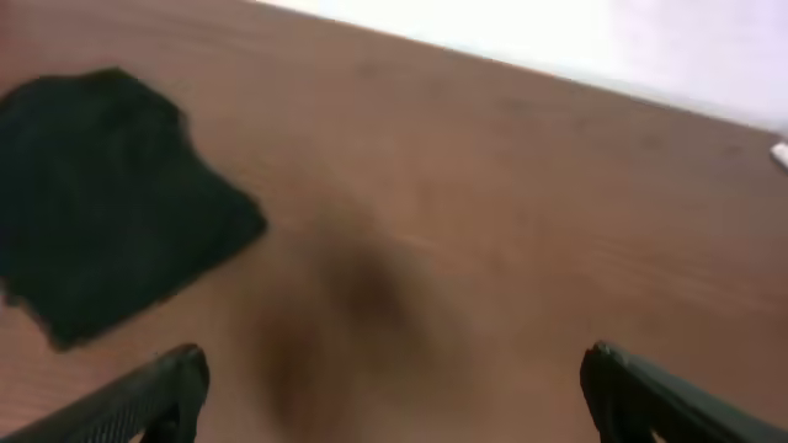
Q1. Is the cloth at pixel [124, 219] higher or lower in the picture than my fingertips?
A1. higher

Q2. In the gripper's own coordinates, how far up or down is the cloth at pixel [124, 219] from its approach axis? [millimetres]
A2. 46 millimetres down

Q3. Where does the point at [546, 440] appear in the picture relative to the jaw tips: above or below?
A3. below

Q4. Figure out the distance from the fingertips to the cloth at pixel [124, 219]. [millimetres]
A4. 259 millimetres

